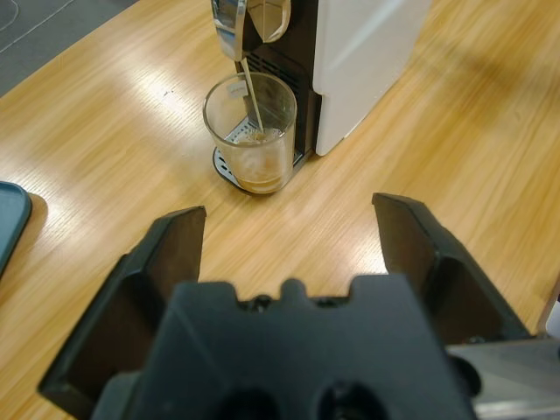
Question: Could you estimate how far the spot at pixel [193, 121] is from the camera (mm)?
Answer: 328 mm

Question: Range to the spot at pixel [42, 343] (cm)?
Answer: 24.3 cm

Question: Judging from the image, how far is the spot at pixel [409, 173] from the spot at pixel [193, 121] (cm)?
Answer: 26.9 cm

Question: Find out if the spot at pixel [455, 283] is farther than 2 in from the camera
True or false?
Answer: true

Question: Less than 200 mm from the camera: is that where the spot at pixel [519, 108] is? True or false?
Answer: false

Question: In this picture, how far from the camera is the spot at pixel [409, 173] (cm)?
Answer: 29.8 cm

